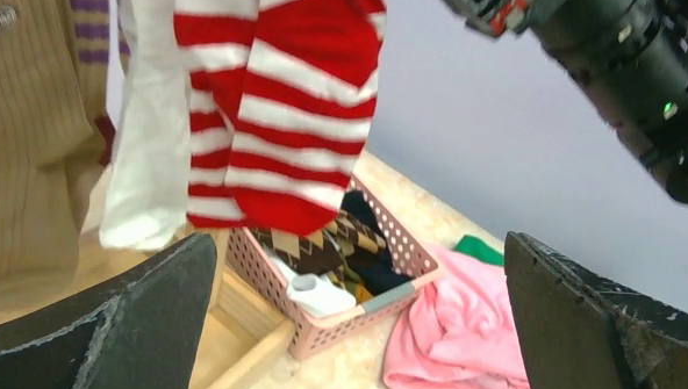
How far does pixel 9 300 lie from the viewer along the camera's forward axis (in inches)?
15.50

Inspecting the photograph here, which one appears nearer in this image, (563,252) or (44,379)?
(44,379)

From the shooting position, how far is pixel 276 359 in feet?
1.781

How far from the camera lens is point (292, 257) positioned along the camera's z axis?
0.575m

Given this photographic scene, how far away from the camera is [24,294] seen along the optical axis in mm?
405

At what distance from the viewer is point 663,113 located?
0.278 metres

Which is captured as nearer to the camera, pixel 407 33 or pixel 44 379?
pixel 44 379

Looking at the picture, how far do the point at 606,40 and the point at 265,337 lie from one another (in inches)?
17.30

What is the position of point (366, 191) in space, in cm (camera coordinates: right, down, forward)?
(3.3, -0.5, 71.5)

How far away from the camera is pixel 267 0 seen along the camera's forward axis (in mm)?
255

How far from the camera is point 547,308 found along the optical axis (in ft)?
0.372

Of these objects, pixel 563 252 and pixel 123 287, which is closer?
pixel 123 287

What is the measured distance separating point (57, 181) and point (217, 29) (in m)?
0.178

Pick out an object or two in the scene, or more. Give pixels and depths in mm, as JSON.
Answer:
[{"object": "brown-tan argyle sock", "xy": [322, 245], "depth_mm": 607}, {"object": "dark navy sock", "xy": [380, 274], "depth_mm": 662}]

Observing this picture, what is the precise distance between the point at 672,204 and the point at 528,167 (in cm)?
22.2

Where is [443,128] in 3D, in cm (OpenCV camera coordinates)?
(18.4, -12.3, 92.2)

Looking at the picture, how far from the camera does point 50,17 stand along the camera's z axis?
0.921ft

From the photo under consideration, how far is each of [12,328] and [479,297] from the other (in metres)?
0.637
